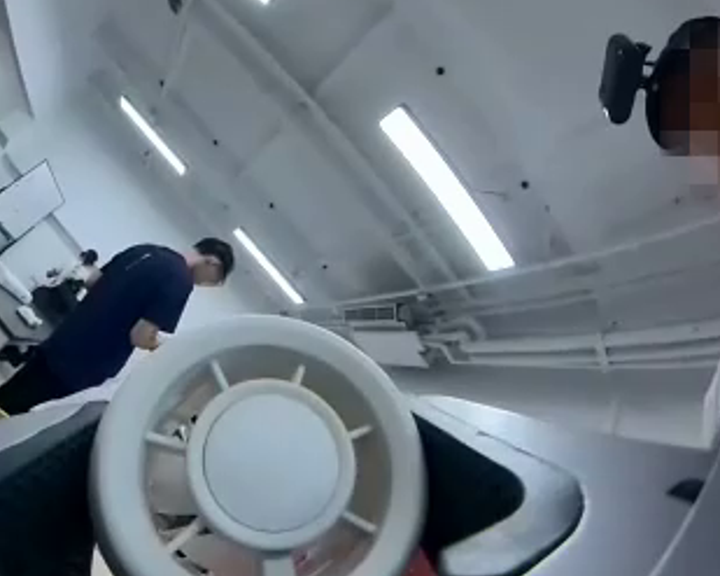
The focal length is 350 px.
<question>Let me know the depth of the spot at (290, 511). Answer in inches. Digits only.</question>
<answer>3.5</answer>
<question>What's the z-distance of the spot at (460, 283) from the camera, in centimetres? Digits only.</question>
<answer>295.1</answer>
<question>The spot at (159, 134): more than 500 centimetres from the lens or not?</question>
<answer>No.</answer>
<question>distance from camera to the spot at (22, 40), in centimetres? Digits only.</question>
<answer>206.4</answer>
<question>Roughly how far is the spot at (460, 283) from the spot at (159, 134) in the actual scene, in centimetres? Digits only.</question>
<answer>355.8</answer>
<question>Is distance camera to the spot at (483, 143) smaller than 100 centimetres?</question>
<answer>No.</answer>
